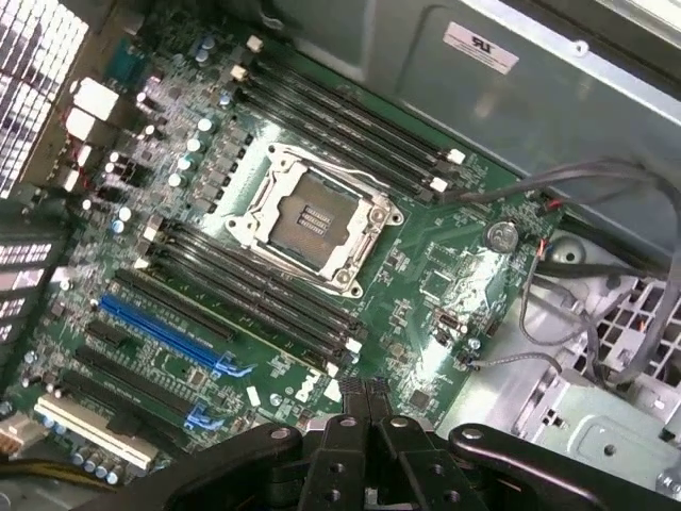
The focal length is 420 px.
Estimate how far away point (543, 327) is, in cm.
29.7
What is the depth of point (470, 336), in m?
0.285
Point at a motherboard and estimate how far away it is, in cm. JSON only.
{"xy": [270, 250], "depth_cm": 28.4}
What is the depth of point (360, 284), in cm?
28.5
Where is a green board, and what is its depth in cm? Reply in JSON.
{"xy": [431, 266], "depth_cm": 28.3}
